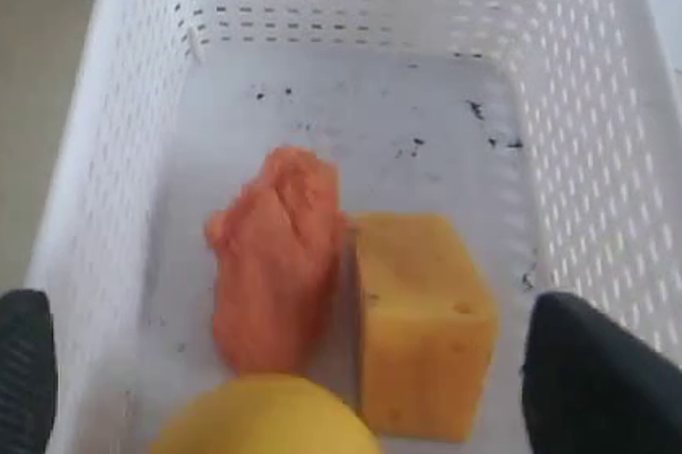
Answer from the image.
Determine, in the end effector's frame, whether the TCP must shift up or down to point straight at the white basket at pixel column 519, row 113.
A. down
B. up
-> A
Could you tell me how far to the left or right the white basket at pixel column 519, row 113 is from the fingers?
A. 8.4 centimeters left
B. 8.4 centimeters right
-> B
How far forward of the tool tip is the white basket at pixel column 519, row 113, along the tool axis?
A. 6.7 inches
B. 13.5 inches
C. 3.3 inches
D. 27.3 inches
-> A
